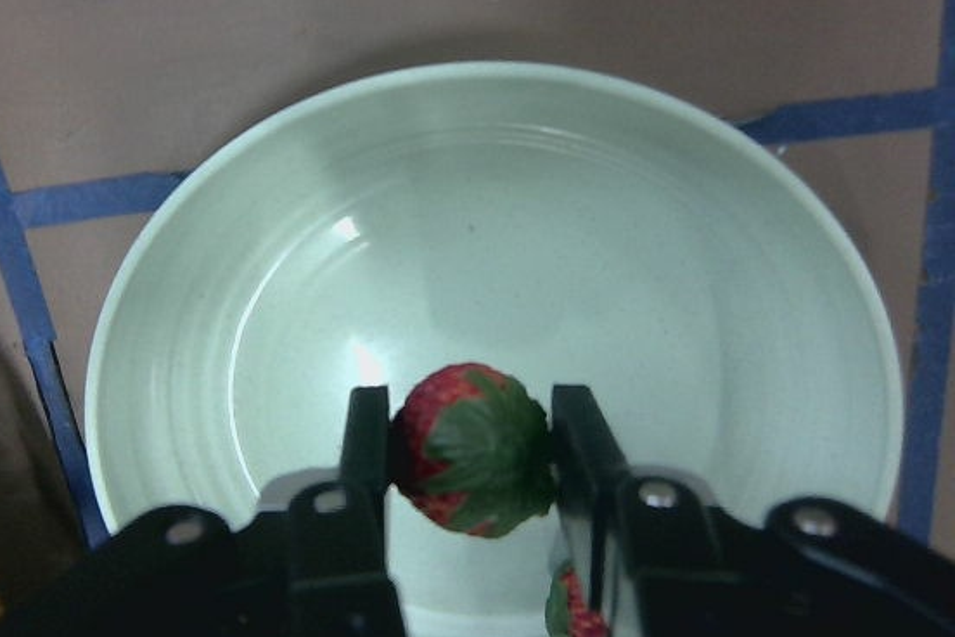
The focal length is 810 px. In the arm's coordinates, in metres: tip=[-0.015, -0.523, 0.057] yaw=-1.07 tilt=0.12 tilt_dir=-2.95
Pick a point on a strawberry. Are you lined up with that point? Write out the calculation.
Strawberry: at (473, 466)
Spot straight below the gripper: (473, 436)
Offset right in the image ≈ 0.000 m
Offset up in the image ≈ 0.002 m
Image right, in the arm's axes = (cos(yaw), sin(yaw)) = (cos(-1.07), sin(-1.07)) = (0.480, -0.877)
Image up, in the arm's axes = (-sin(yaw), cos(yaw)) = (0.877, 0.480)
Move = offset right × image right + offset up × image up = 0.000 × (0.480, -0.877) + 0.002 × (0.877, 0.480) = (0.002, 0.001) m
Goal = tip + move = (-0.015, -0.523) + (0.002, 0.001) = (-0.013, -0.522) m
Length of the move = √(0.002² + 0.001²) = 0.002 m
Lined up (within 0.02 m)? 0.002 < 0.02, so yes
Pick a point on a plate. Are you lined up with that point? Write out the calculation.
Plate: at (545, 224)
Spot straight below the gripper: (473, 436)
Offset right in the image ≈ 0.018 m
Offset up in the image ≈ 0.028 m
Image right, in the arm's axes = (cos(yaw), sin(yaw)) = (cos(-1.07), sin(-1.07)) = (0.480, -0.877)
Image up, in the arm's axes = (-sin(yaw), cos(yaw)) = (0.877, 0.480)
Move = offset right × image right + offset up × image up = 0.018 × (0.480, -0.877) + 0.028 × (0.877, 0.480) = (0.033, -0.002) m
Goal = tip + move = (-0.015, -0.523) + (0.033, -0.002) = (0.018, -0.525) m
Length of the move = √(0.033² + (-0.002)²) = 0.033 m
Lined up (within 0.02 m)? 0.033 ≥ 0.02, so no
